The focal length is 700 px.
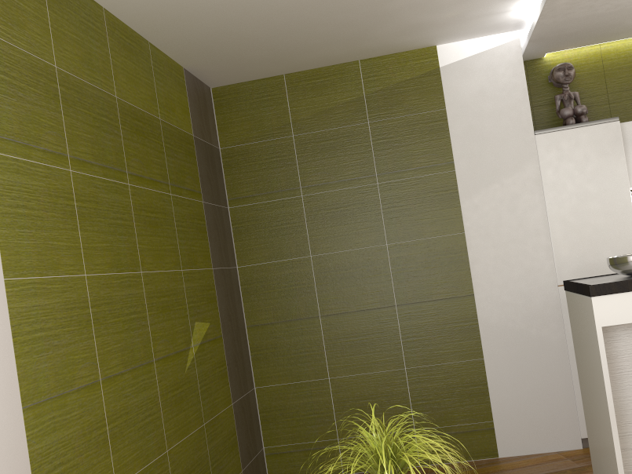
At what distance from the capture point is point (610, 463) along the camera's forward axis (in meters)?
3.24

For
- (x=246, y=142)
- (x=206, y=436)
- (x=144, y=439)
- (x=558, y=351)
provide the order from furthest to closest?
(x=246, y=142) → (x=558, y=351) → (x=206, y=436) → (x=144, y=439)

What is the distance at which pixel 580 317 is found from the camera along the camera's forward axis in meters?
3.46

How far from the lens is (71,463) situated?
2.44 meters

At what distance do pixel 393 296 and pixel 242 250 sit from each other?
109cm

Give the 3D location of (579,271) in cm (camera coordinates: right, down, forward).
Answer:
(170, 22, 444)

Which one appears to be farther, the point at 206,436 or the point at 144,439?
the point at 206,436

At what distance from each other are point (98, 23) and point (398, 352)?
2.70m

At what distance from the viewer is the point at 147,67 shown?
376 cm

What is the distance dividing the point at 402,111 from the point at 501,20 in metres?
0.84

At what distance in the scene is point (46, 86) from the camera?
2.70 metres

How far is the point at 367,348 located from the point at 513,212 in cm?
131

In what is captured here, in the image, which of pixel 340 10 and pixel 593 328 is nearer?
pixel 593 328

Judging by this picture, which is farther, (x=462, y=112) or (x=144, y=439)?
(x=462, y=112)

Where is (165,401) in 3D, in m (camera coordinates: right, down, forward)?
(-0.71, 0.78, 3.29)

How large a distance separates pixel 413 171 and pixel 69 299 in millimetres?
2641

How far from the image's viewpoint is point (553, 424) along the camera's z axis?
4.43 metres

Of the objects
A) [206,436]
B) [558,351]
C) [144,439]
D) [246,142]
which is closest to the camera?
[144,439]

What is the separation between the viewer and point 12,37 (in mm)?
2531

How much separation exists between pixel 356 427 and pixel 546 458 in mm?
1242

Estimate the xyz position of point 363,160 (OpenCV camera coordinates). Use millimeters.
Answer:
(323, -514, 4691)

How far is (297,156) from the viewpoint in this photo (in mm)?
4768

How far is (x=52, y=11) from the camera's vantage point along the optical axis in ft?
9.35
